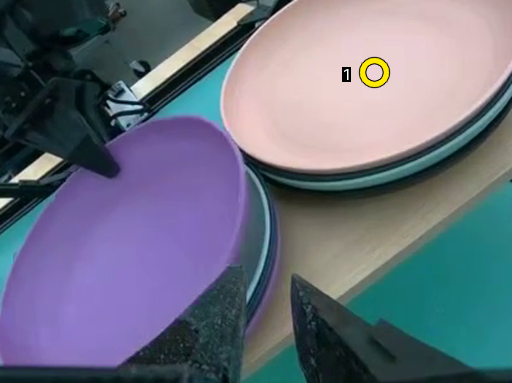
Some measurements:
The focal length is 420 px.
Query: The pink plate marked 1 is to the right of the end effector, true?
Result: yep
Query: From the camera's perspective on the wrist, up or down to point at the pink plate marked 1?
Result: Direction: up.
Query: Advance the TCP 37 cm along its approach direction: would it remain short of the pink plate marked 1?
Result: nope
